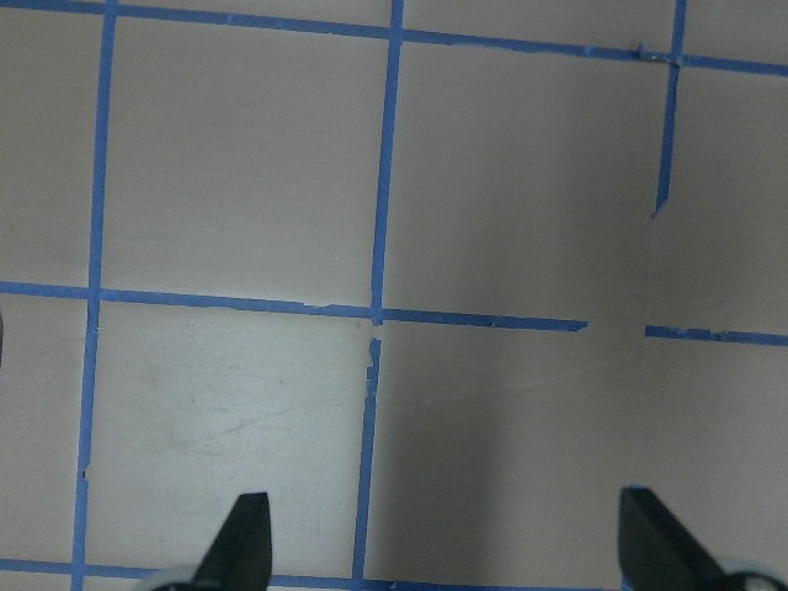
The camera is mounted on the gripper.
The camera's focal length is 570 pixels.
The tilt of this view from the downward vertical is 3 deg.
